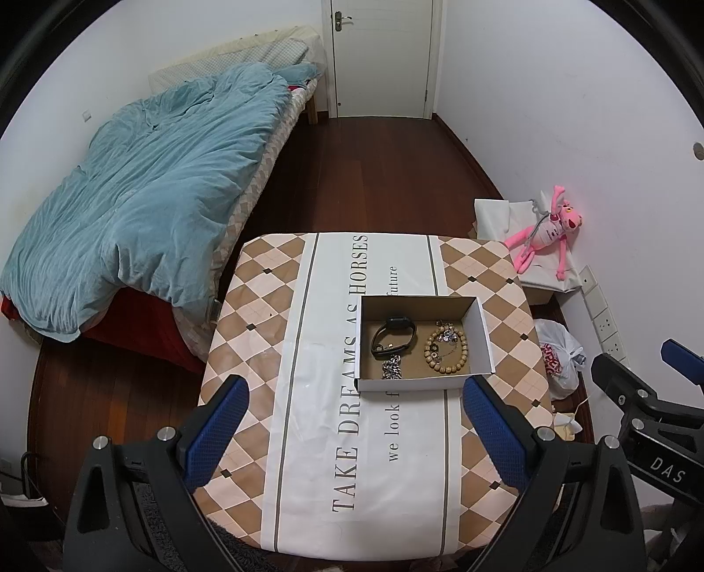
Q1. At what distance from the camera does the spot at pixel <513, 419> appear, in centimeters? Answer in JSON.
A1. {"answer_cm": 7.5}

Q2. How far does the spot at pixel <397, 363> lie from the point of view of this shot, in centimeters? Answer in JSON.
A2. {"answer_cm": 38.8}

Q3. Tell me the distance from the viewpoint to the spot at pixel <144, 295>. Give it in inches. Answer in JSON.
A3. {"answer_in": 16.9}

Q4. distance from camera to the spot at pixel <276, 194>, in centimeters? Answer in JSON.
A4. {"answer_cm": 136.8}

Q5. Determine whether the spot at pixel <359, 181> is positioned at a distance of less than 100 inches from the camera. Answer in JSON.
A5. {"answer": true}

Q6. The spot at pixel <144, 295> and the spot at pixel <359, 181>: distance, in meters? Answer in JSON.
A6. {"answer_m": 1.267}

